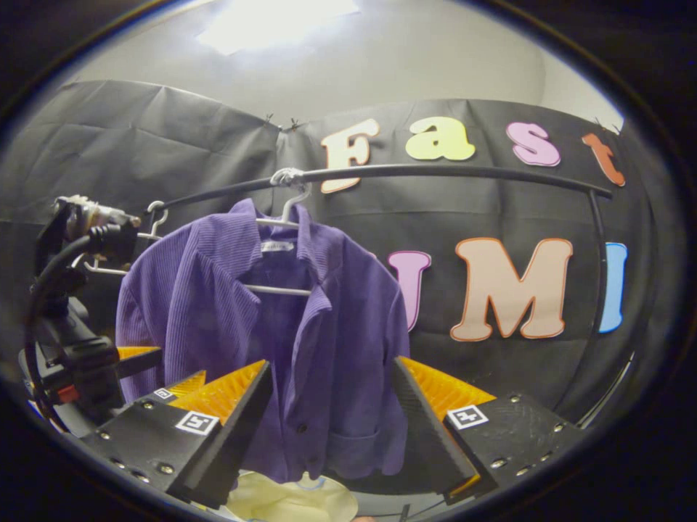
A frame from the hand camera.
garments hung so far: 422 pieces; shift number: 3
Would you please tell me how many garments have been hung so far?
So far, 422 pieces have been hung.
Which of the spot at (307, 125) and the spot at (350, 416) is the camera farther from?
The spot at (307, 125)
Calculate the distance from the spot at (510, 328) to the rail @ (442, 172). [cm] No need to be exact.
51 centimetres
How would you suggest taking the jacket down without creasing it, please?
Lift it gently by the hanger's hook.
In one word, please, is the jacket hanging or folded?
Hanging
Check whether the distance from the camera to the rail @ (442, 172) is below 20 centimetres. (Y/N)
N
Let me know the depth of the spot at (357, 328). [cm] No need to be exact.
33 centimetres
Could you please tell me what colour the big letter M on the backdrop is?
The big letter M is a peachy beige with an orange-brown edge.
